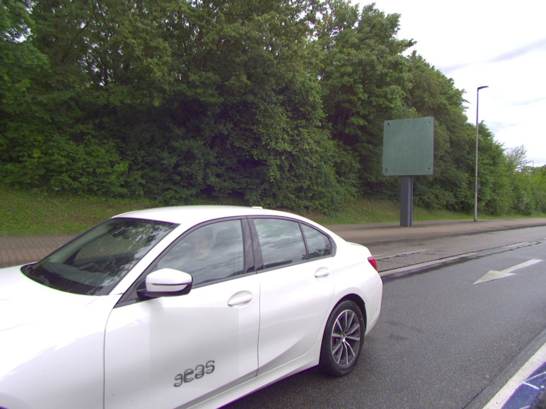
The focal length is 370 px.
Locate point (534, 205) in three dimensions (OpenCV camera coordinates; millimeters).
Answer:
(34460, 43, 53082)

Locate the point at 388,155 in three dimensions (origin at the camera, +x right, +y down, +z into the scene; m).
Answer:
(6.84, -2.84, 23.04)

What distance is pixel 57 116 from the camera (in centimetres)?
1410

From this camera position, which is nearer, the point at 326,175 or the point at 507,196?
the point at 326,175

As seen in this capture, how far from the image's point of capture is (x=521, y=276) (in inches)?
324

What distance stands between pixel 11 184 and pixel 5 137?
183 cm

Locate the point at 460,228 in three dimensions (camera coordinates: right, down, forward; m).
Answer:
(10.30, 1.28, 21.72)

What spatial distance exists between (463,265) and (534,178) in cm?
6324

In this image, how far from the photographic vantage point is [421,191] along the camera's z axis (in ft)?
115

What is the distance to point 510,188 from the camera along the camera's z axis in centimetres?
4501

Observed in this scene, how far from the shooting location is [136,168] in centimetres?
1693

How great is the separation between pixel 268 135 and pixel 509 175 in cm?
4520

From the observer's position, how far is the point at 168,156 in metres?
16.3

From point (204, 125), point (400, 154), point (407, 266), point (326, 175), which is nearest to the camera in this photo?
point (407, 266)

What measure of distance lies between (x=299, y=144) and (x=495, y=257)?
10089 millimetres

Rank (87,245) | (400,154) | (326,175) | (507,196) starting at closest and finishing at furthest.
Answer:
(87,245), (400,154), (326,175), (507,196)

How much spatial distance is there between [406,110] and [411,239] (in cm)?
1494

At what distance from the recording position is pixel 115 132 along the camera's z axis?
17.4 metres

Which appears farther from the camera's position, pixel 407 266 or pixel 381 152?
pixel 381 152

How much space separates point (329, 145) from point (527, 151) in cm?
3949

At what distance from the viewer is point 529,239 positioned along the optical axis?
56.1 feet

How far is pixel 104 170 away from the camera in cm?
1527

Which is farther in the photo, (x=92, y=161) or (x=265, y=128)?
(x=265, y=128)
